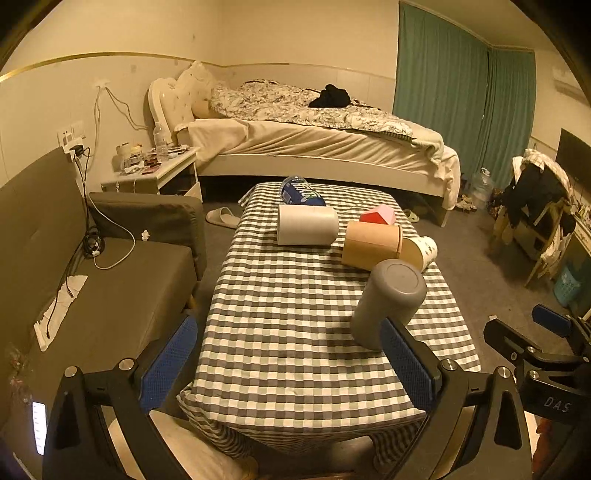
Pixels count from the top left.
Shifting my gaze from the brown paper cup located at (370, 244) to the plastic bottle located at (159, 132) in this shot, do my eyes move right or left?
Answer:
left
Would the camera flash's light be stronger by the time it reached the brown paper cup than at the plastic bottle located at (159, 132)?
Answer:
yes
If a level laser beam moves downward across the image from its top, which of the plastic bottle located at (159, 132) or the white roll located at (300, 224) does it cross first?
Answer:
the plastic bottle
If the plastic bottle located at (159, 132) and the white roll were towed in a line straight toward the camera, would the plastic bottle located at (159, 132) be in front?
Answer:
no
